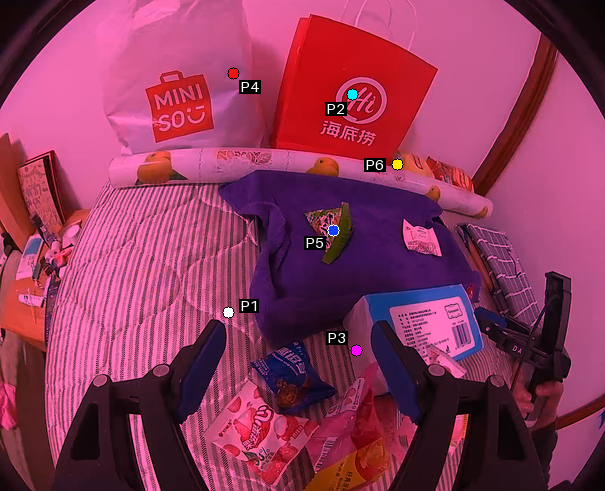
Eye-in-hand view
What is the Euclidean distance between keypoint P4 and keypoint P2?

17.5 cm or so.

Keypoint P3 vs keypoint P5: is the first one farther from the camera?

Nope.

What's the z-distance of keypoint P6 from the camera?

42.4 cm.

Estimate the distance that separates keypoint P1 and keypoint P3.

My estimate is 12.9 cm.

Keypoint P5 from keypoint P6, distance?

Roughly 28.6 cm.

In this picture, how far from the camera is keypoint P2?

Approximately 27.6 cm.

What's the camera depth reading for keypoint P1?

21.8 cm.

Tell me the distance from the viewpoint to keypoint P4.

Depth: 20.8 cm.

